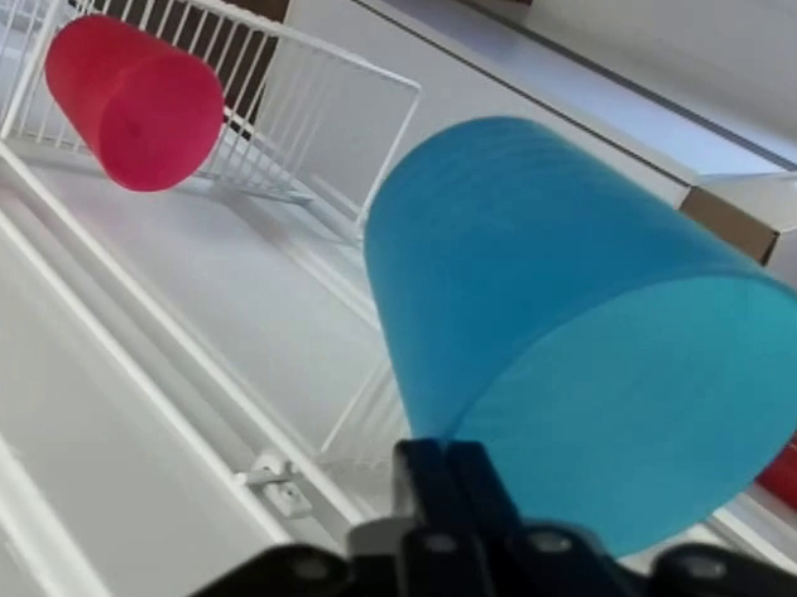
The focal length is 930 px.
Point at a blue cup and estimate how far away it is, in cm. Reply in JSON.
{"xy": [603, 348], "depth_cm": 15.3}
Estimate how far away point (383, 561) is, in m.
0.132
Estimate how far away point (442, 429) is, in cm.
16.0
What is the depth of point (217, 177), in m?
0.674
